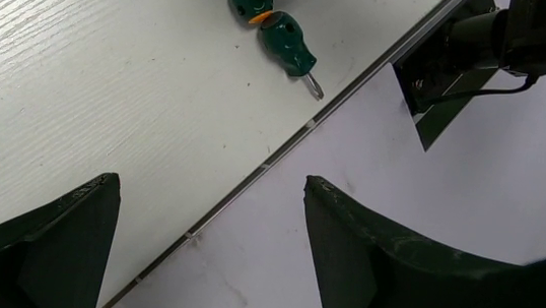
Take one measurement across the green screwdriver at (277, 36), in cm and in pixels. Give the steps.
Actual span ≈ 3.2 cm
Endpoints: (265, 46), (296, 23)
Span in pixels = √((296 − 265)² + (46 − 23)²) = 39 px
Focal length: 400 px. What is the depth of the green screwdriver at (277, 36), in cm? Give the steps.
Distance from the camera = focal length × actual span ÷ span in pixels = 400 × 3.2 ÷ 39 = 32.8 cm
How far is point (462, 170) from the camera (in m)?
0.518
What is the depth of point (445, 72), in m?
0.478
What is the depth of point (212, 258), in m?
0.348
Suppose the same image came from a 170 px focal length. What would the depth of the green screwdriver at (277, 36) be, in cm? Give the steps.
Distance from the camera = focal length × actual span ÷ span in pixels = 170 × 3.2 ÷ 39 = 13.9 cm
